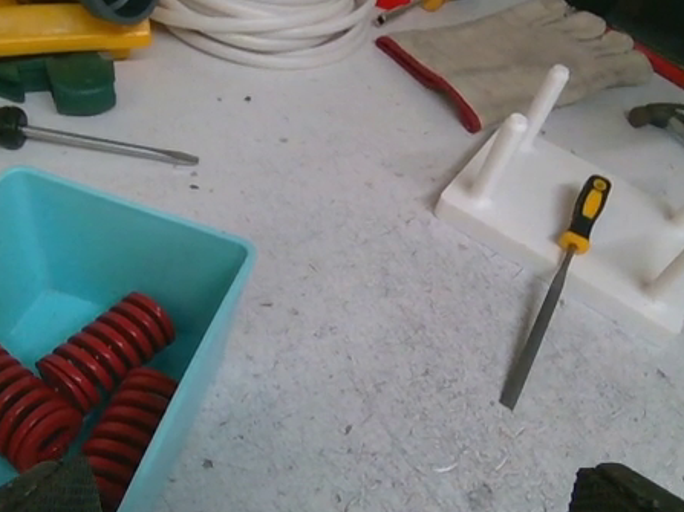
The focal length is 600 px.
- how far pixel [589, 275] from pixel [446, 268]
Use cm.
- 8.7 cm
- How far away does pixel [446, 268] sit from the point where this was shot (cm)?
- 35.7 cm
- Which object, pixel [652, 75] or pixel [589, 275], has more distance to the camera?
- pixel [652, 75]
